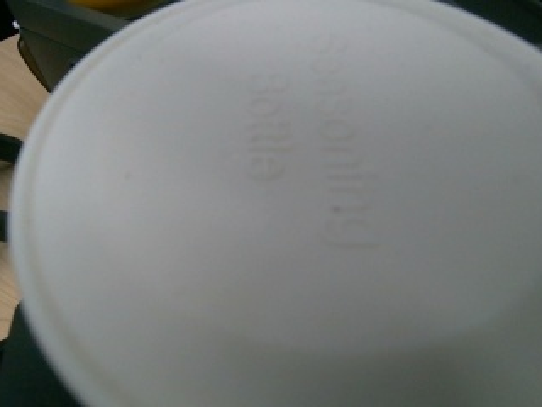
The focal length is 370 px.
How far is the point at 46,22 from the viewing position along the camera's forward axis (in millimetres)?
185

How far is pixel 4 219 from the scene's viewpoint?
235 millimetres

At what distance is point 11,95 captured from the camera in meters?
0.382

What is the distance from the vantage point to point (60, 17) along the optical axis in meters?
0.172

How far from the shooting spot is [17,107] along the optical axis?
14.45 inches

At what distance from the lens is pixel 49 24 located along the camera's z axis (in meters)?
0.183

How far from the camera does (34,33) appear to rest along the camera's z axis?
7.94 inches

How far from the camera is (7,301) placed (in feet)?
0.723

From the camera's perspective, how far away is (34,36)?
20.4 centimetres
